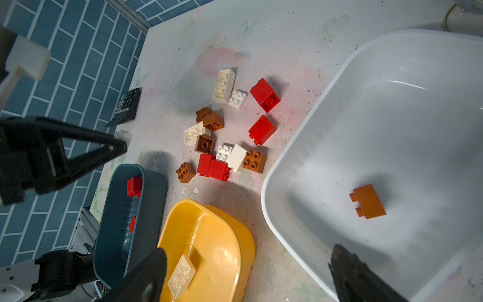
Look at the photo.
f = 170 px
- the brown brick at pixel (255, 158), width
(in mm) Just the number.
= 37
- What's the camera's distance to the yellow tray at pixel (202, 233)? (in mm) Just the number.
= 333
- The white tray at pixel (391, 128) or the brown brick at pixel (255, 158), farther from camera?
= brown brick
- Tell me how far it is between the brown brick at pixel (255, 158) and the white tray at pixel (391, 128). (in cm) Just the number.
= 18.5
